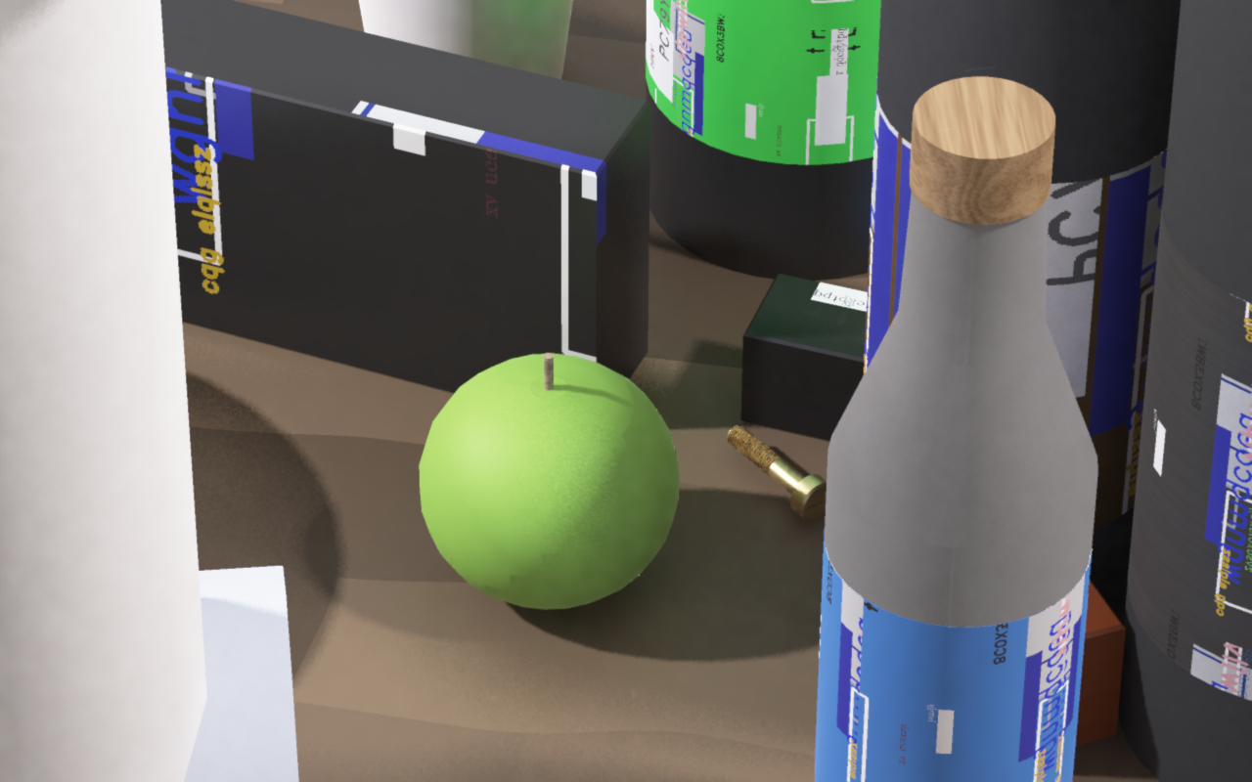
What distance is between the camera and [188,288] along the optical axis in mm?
1338

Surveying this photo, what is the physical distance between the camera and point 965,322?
40.93 inches

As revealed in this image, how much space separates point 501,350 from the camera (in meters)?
1.31

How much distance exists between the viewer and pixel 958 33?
1127mm

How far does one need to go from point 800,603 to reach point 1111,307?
13.2 cm

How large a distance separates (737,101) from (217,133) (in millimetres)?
143

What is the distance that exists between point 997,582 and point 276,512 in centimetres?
27.7

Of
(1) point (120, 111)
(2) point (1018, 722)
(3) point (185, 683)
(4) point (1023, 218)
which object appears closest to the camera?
(1) point (120, 111)

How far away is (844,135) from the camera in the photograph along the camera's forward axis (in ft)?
4.37

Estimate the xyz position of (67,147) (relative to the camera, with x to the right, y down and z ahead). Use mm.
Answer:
(-91, -40, 795)

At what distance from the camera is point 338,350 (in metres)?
1.33

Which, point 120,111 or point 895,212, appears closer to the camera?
point 120,111

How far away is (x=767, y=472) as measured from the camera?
1.29m

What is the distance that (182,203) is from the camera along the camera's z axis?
1.32 m

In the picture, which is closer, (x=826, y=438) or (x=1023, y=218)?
(x=1023, y=218)

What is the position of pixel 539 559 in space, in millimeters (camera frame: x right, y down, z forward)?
(-22, 42, 1218)

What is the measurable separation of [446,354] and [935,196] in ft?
1.03
